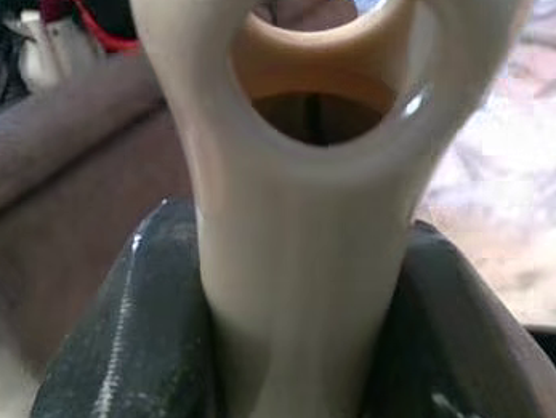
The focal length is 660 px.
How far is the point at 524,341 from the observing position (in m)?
0.07

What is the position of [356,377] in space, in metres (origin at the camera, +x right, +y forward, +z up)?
(0.009, 0.077, -0.019)

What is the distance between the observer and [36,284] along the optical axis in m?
0.94

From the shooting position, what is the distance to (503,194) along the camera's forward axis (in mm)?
1331

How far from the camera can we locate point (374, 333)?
0.07 meters

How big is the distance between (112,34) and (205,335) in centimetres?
111.5

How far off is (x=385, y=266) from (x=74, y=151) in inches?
35.57

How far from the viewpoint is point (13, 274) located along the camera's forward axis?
90.9 cm

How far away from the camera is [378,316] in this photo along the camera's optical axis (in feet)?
0.23

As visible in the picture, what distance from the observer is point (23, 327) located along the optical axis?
94.9 cm

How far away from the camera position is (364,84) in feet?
0.23

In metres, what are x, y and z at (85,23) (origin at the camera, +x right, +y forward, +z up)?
(-0.326, 1.074, 0.315)

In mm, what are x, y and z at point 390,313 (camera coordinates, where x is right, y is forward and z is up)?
(12, 75, -12)

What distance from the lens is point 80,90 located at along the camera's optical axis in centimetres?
95.0
